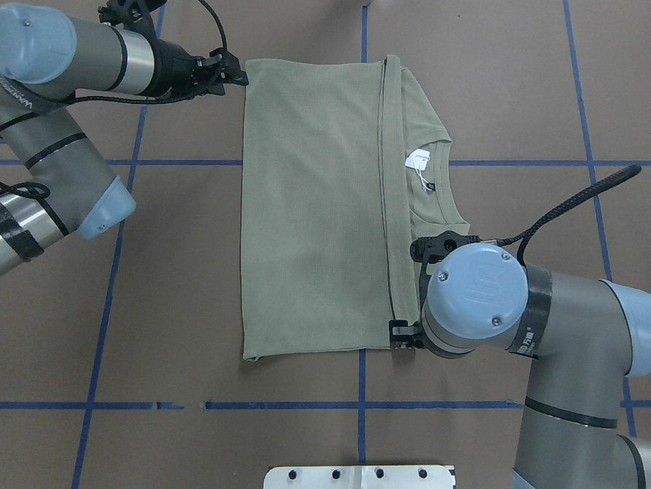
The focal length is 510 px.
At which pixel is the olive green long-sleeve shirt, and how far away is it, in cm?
(324, 139), 90.2 cm
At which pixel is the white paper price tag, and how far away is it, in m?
(418, 160), 0.900 m
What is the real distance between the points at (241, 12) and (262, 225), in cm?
46.7
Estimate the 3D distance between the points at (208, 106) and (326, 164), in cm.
25.1
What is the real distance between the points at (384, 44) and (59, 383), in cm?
79.3
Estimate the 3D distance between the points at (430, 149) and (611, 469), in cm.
60.4
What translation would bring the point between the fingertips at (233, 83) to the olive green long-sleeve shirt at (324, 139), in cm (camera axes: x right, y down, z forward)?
13.2, 7.0, 10.1
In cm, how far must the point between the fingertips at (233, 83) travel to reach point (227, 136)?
13.9
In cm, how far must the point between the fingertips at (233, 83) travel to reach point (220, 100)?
15.4
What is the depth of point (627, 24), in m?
1.018
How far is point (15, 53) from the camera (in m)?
0.495
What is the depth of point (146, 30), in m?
0.623
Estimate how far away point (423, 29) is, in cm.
100.5
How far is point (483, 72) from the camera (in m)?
0.974
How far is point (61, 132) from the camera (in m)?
0.586
